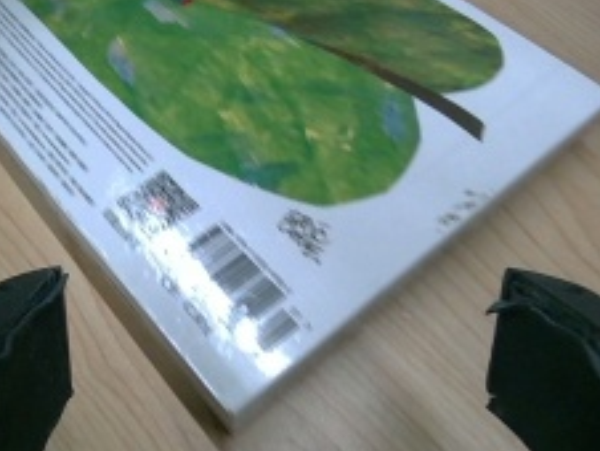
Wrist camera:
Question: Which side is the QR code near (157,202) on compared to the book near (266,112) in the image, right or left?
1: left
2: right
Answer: 1

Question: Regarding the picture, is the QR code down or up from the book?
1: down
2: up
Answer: 1

